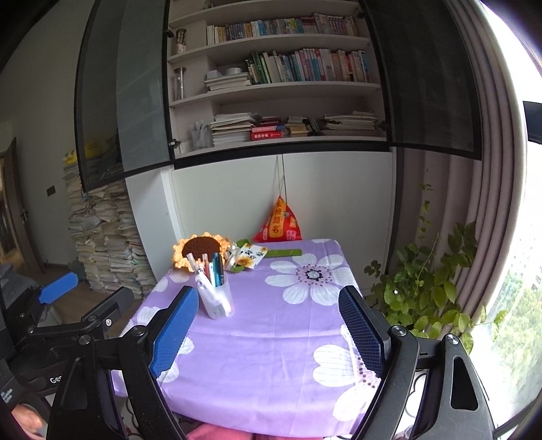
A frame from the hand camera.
Compare the depth of the surface at (333,264) and the surface at (393,114); which is closer to the camera? Answer in a sentence.
Of the two, the surface at (333,264) and the surface at (393,114), the one nearest the camera is the surface at (333,264).
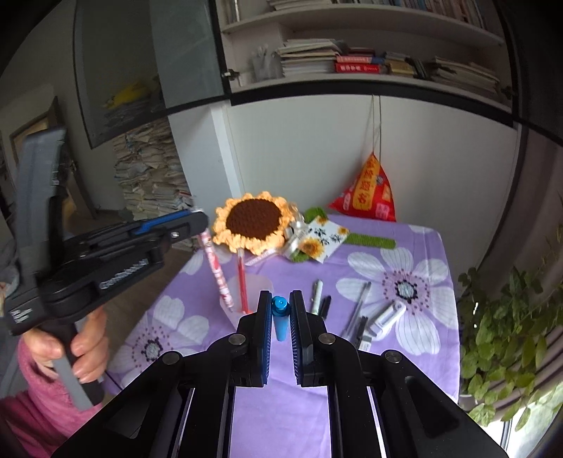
Compare the depth of the surface at (381,346) and the surface at (303,92); which is closer to the camera? Answer in a sentence.
Of the two, the surface at (381,346) and the surface at (303,92), the one nearest the camera is the surface at (381,346).
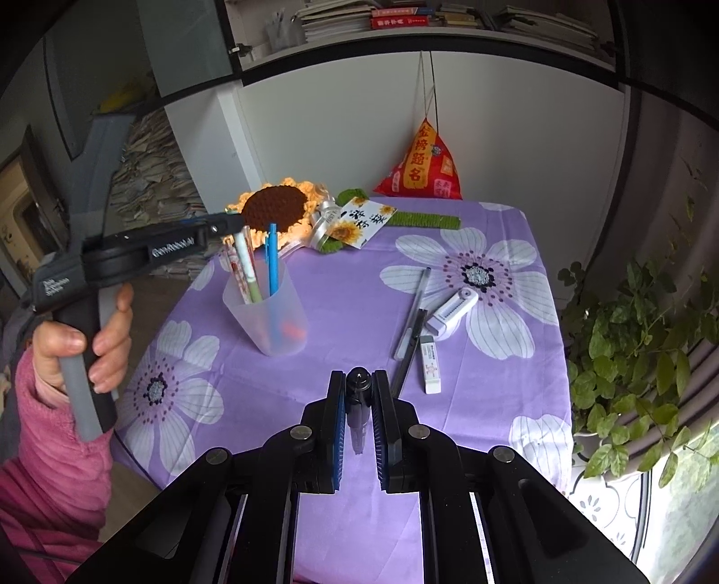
Compare the depth of the surface at (314,220) and the surface at (285,395); which is closer to the camera? Answer in a sentence.
Of the two, the surface at (314,220) and the surface at (285,395), the one nearest the camera is the surface at (285,395).
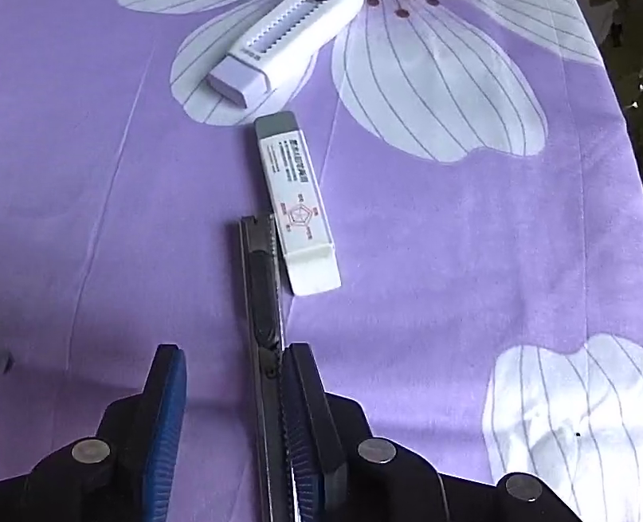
Compare the depth of the surface at (200,67) and the surface at (42,322); which is closer to the camera? Answer in a sentence.
Of the two, the surface at (200,67) and the surface at (42,322), the one nearest the camera is the surface at (42,322).
